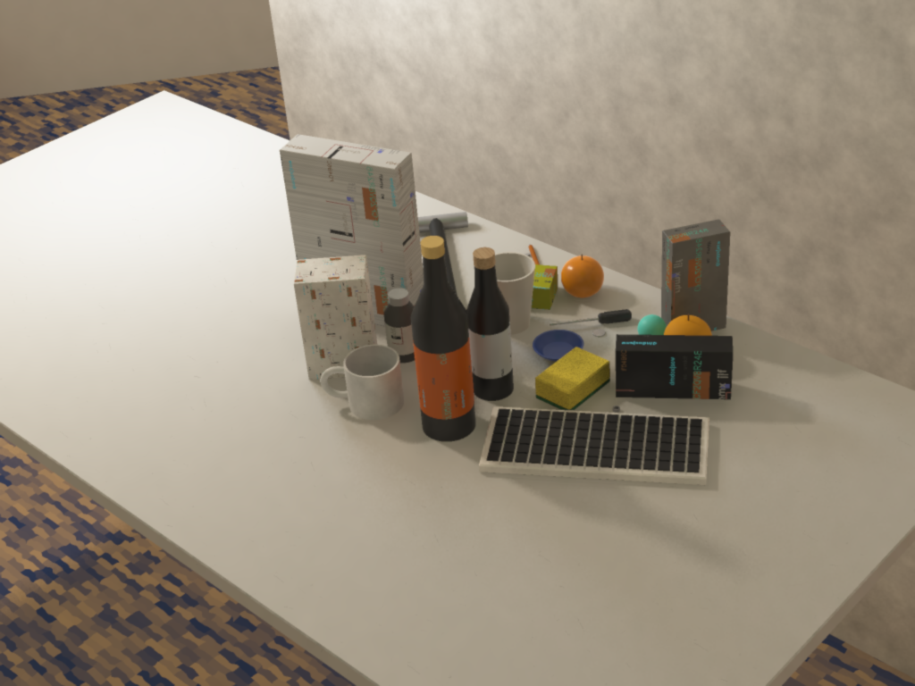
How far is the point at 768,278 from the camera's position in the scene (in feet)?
8.322

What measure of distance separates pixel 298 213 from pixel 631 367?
562mm

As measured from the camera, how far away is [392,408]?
6.720ft

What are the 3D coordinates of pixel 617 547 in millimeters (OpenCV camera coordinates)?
(201, 256, 1802)

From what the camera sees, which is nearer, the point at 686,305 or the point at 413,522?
the point at 413,522

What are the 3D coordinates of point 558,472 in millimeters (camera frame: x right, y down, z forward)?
(135, 172, 1913)

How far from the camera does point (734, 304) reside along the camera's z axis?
2.624 m

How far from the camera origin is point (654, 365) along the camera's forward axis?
2.011 m

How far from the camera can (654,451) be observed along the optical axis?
1.926 m

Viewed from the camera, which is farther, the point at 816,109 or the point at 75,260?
the point at 75,260

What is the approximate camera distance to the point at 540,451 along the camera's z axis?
1.939 m

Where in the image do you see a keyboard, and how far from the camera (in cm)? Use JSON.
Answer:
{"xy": [597, 445], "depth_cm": 194.1}

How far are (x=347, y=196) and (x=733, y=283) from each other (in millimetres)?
822

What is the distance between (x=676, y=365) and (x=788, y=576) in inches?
14.88

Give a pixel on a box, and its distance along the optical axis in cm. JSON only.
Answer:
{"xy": [674, 366], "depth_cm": 200.8}

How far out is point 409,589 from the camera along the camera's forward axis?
1.767 m

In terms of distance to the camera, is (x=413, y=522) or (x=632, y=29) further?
(x=632, y=29)

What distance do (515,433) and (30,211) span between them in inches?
44.81

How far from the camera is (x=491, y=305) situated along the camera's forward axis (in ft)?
6.498
